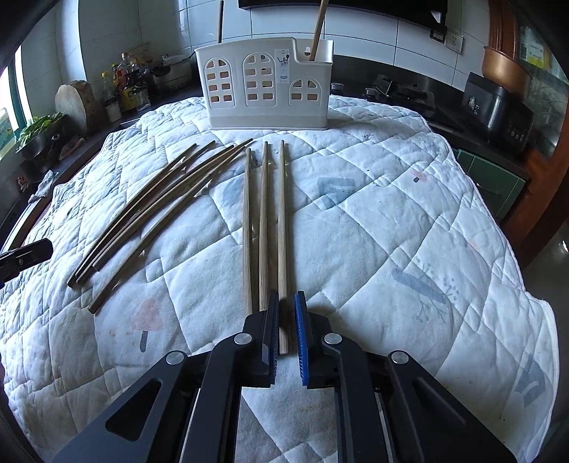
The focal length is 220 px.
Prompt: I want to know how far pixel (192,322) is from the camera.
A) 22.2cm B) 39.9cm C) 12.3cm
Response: C) 12.3cm

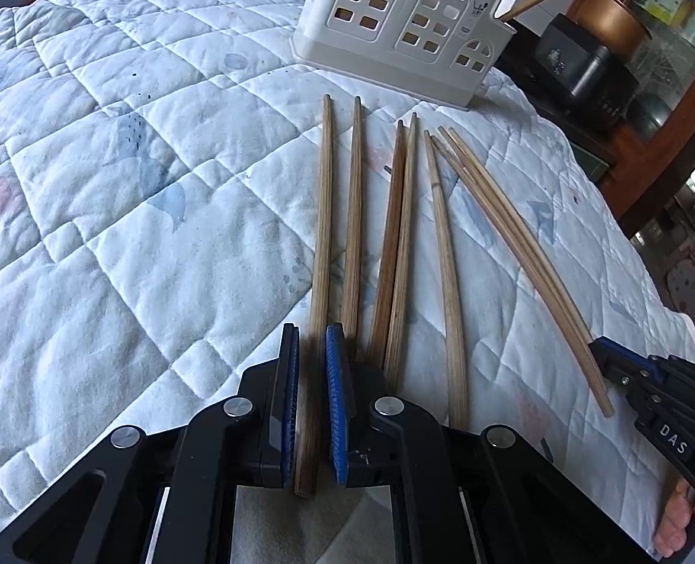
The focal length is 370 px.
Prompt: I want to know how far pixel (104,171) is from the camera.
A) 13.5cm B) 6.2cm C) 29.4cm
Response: A) 13.5cm

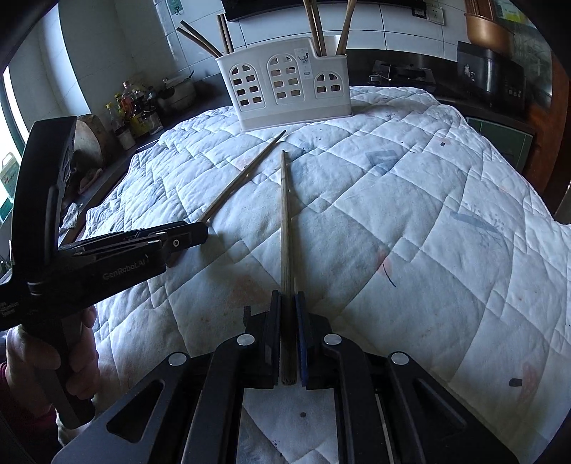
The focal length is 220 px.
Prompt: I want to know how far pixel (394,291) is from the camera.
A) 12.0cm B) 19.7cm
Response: A) 12.0cm

